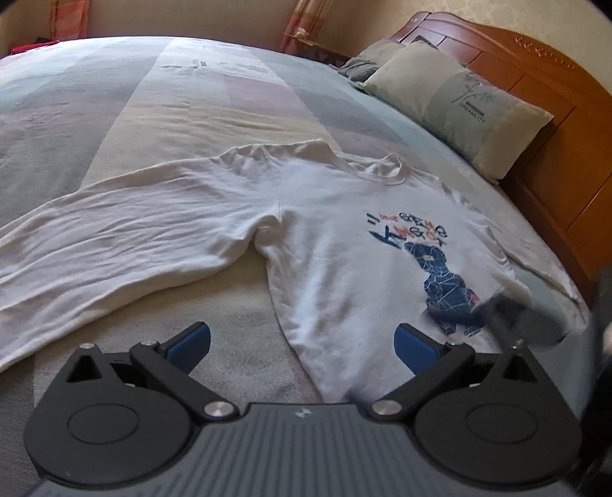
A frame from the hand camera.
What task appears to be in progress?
Handling or folding a garment

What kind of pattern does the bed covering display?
Large pale and grey colour blocks

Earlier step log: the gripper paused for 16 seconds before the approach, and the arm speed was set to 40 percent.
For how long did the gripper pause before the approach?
16 seconds

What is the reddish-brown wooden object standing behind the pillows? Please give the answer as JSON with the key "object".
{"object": "headboard"}

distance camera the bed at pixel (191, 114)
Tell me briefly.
The bed at pixel (191, 114) sits 36.9 cm from the camera.

